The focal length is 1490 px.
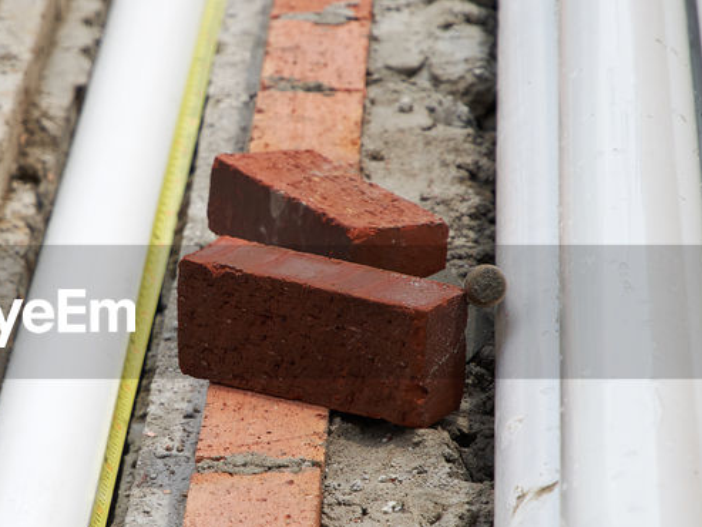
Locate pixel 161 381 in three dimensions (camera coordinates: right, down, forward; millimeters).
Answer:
(-367, 228, 2876)

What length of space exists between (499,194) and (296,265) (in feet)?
1.91

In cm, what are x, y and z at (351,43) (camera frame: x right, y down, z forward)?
(0, -53, 363)

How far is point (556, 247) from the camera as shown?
2.73m

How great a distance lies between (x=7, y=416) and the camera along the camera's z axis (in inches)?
113

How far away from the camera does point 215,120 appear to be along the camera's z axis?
361 centimetres

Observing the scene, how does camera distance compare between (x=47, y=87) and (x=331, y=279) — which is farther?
(x=47, y=87)

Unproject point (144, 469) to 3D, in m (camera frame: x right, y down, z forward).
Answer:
(-0.37, 0.37, 2.67)

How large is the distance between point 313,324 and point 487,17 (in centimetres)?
150

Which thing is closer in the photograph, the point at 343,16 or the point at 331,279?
the point at 331,279

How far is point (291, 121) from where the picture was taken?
11.0ft

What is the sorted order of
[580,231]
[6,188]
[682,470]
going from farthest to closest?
[6,188], [580,231], [682,470]

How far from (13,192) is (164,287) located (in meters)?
0.60

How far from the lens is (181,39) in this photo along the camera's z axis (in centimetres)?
386

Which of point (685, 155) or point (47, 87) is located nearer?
point (685, 155)

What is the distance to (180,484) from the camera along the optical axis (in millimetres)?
2634

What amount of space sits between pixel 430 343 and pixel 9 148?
1554 millimetres

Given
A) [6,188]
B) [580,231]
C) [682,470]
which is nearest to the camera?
[682,470]

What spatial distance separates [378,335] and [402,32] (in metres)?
1.37

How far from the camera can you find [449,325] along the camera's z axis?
2598 mm

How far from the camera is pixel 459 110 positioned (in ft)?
11.5

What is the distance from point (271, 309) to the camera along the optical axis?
2.62 m

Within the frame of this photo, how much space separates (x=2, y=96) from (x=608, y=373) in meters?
1.99
